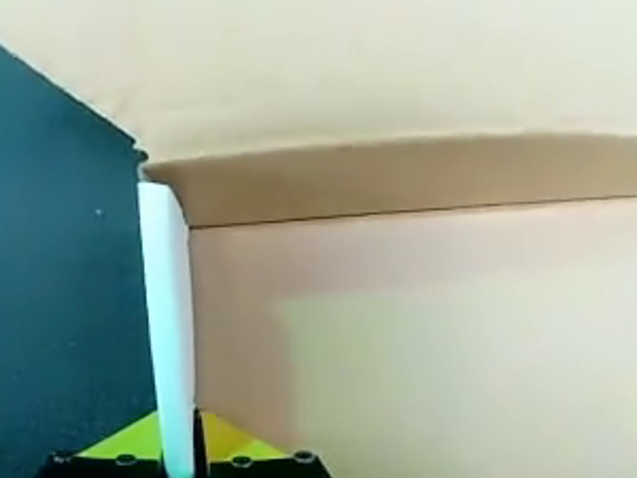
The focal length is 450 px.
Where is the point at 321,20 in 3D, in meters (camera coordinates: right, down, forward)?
(0.002, -0.037, 0.070)

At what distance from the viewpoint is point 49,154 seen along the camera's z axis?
12.0 centimetres

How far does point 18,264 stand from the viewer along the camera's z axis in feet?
0.365

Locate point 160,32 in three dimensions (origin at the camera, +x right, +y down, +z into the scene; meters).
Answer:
(-0.025, -0.036, 0.068)

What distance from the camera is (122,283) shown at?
0.366 feet

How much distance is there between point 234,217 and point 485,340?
71 millimetres

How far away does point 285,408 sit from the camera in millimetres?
103

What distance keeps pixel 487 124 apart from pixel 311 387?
0.231 feet

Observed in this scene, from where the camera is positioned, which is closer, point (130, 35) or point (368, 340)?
point (130, 35)

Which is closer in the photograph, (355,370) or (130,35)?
(130,35)

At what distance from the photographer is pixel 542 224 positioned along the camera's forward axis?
0.115 metres

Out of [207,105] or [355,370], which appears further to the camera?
[355,370]

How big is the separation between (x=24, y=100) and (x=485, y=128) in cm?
14.1

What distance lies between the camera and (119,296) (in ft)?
0.364

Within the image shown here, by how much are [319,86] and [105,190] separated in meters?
0.075

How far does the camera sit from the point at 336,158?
87 mm

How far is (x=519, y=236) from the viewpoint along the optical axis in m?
0.114

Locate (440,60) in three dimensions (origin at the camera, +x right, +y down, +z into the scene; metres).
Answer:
(0.024, -0.032, 0.076)

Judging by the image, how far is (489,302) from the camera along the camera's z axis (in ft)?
0.359

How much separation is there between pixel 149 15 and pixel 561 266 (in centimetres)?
11.6

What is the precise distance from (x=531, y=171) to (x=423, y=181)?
0.028 metres
